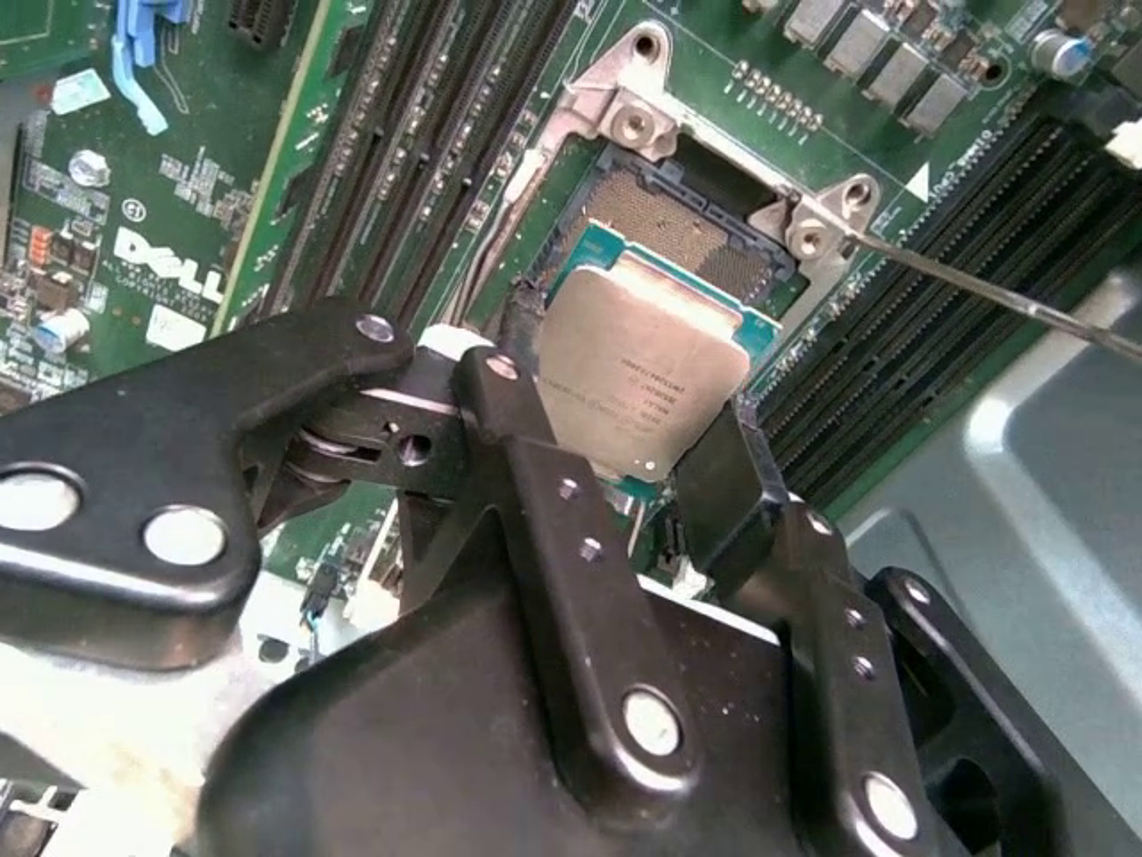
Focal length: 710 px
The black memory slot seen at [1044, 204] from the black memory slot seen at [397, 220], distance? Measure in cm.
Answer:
Roughly 14.2 centimetres.
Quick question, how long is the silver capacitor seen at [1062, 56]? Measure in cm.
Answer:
That's around 1.1 centimetres.
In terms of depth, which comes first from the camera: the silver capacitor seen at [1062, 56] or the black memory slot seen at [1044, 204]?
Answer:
Should be the silver capacitor.
